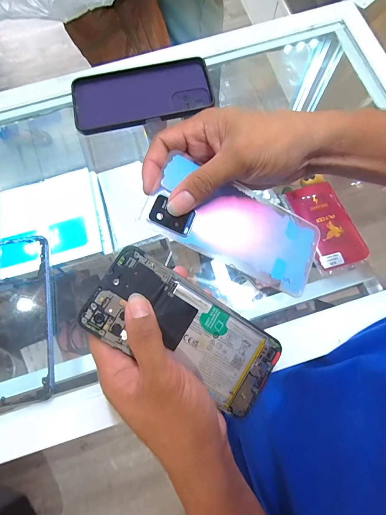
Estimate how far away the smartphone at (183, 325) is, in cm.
23.6
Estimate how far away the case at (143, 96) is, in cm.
35.5
